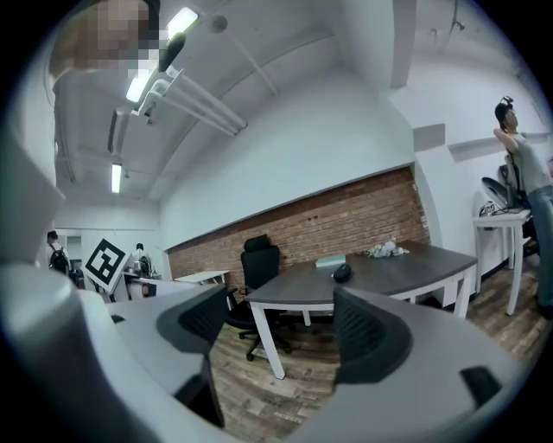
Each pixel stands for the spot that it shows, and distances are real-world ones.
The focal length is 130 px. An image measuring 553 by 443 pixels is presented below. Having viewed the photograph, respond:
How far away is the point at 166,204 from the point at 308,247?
403.8 cm

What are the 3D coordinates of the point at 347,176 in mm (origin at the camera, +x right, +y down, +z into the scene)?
(635, -407, 1065)

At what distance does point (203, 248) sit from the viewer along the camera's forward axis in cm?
221.9

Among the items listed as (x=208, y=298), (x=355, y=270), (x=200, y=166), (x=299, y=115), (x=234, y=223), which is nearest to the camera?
(x=208, y=298)

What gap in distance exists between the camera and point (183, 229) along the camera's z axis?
7.877 feet

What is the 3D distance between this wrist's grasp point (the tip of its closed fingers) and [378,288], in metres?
0.58

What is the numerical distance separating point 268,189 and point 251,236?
65.4 cm

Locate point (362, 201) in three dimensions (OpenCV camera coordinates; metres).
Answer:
(0.811, -0.197, 1.112)

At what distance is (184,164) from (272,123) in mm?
2368

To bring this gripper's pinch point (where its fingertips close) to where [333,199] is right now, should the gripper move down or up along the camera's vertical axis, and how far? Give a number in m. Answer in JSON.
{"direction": "up", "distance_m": 0.278}

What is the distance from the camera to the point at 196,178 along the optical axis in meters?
2.24

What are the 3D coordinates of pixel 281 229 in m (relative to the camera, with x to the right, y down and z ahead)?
(0.038, 0.094, 1.498)

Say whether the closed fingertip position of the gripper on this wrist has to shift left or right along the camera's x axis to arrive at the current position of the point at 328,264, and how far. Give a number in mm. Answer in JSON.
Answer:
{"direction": "right", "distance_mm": 420}

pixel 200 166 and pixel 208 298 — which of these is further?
pixel 200 166

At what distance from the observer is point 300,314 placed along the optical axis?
1331 mm

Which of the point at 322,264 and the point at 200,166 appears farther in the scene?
the point at 200,166

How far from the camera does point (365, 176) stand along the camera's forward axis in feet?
3.34

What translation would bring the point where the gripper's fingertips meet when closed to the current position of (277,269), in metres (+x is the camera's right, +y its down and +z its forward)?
(0.005, 0.458, 1.230)

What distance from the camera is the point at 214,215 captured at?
1880 millimetres

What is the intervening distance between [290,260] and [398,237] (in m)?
1.12

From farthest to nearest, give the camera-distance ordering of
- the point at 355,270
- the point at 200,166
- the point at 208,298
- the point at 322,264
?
the point at 200,166 → the point at 322,264 → the point at 355,270 → the point at 208,298

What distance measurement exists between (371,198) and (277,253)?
3.602 feet

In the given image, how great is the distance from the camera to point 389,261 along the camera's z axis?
63.6 cm

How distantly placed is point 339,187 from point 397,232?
0.71 metres

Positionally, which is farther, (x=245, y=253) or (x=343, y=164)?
(x=245, y=253)

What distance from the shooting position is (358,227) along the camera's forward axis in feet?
3.68

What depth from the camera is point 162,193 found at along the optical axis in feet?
10.59
